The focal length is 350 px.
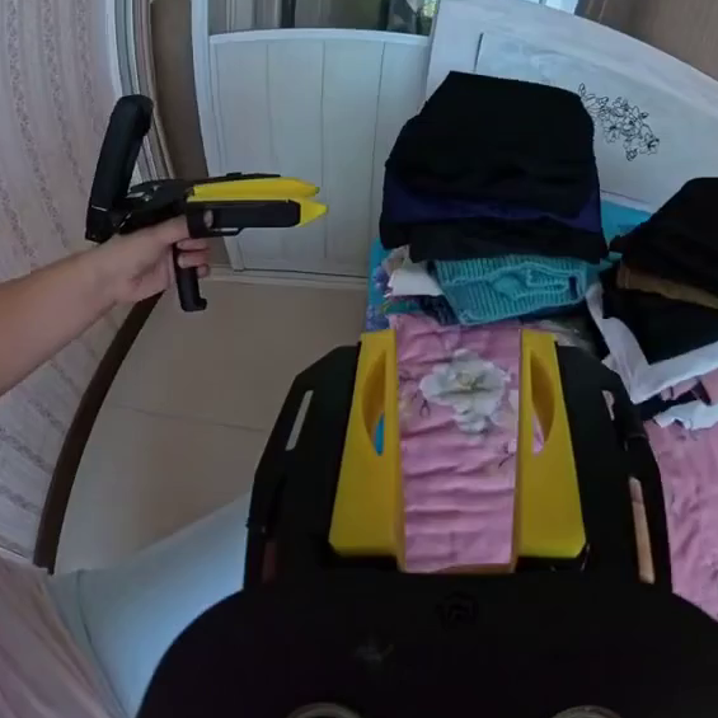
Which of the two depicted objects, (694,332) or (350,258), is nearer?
(694,332)

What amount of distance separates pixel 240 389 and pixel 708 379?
1.113 metres

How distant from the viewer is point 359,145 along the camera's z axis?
34.17 inches

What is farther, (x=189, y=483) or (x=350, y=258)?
(x=350, y=258)

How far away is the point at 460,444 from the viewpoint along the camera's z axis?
394 millimetres

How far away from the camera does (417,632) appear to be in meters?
0.044

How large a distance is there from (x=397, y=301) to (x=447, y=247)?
0.444 ft

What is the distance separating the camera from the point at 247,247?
4.018 ft

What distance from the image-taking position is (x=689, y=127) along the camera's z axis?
50.9 cm

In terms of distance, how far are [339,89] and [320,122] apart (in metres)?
0.104

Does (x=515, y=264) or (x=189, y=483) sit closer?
(x=515, y=264)

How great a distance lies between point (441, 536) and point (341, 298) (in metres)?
1.021

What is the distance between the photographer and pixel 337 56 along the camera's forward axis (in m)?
0.679

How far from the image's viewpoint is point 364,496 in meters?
0.072

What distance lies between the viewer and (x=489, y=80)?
17.42 inches

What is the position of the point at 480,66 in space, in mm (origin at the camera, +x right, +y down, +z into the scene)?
(218, -621, 568)

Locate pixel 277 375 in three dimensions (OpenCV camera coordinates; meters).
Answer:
(-0.252, 0.051, 1.110)

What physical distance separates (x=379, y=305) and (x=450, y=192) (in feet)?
0.708

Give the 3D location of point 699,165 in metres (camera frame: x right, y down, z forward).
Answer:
(0.896, -0.536, 0.570)

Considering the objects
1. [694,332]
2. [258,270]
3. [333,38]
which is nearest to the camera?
[694,332]

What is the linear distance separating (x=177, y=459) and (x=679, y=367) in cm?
115.2

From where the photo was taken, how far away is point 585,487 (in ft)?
0.197

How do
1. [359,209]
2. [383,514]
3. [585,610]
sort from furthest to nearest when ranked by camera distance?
[359,209] → [383,514] → [585,610]
